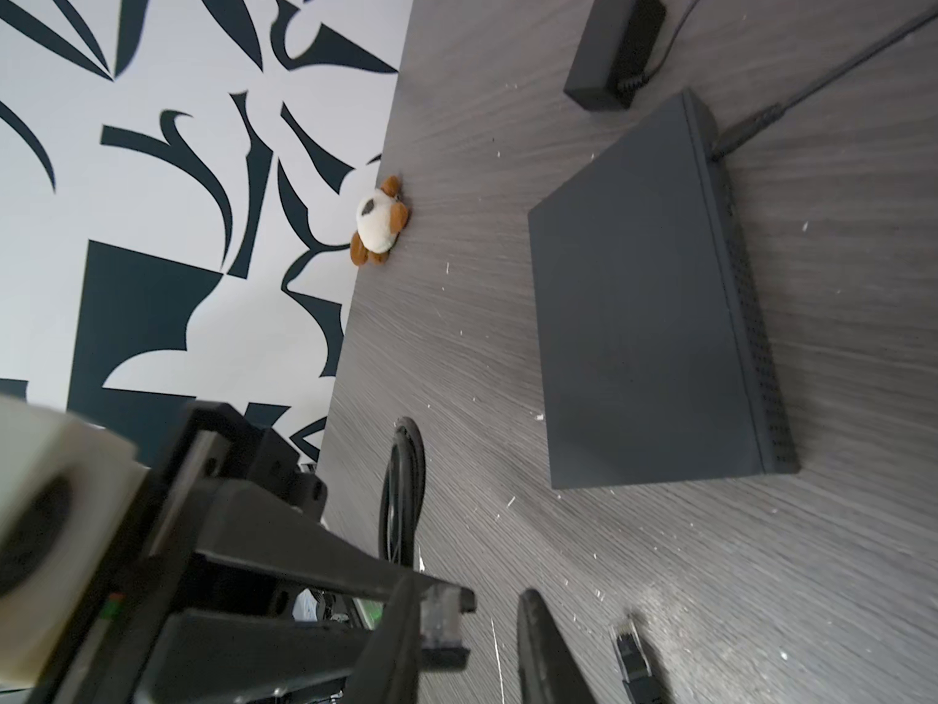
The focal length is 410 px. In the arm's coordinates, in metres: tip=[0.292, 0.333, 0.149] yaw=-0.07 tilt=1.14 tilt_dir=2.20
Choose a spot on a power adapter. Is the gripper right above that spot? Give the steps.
Power adapter: pixel (622, 26)
Going straight down, the gripper lands at: (735, 562)
Offset right in the image ≈ 0.004 m
Offset up in the image ≈ 0.247 m
Image right, in the arm's axes = (cos(yaw), sin(yaw)) = (cos(-0.07), sin(-0.07)) = (0.998, -0.070)
Image up, in the arm's axes = (-sin(yaw), cos(yaw)) = (0.070, 0.998)
Move = offset right · image right + offset up · image up = 0.004 · (0.998, -0.070) + 0.247 · (0.070, 0.998) = (0.021, 0.246) m
Goal = tip + move = (0.292, 0.333) + (0.021, 0.246) = (0.313, 0.579) m
Distance to move = √(0.021² + 0.246²) = 0.247 m
Lined up (within 0.02 m)? 0.247 ≥ 0.02, so no
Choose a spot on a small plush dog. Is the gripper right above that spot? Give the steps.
Small plush dog: pixel (380, 216)
Going straight down, the gripper lands at: (735, 562)
Offset right in the image ≈ -0.297 m
Offset up in the image ≈ 0.314 m
Image right, in the arm's axes = (cos(yaw), sin(yaw)) = (cos(-0.07), sin(-0.07)) = (0.998, -0.070)
Image up, in the arm's axes = (-sin(yaw), cos(yaw)) = (0.070, 0.998)
Move = offset right · image right + offset up · image up = -0.297 · (0.998, -0.070) + 0.314 · (0.070, 0.998) = (-0.274, 0.334) m
Goal = tip + move = (0.292, 0.333) + (-0.274, 0.334) = (0.018, 0.667) m
Distance to move = √((-0.274)² + 0.334²) = 0.432 m
Lined up (within 0.02 m)? 0.432 ≥ 0.02, so no
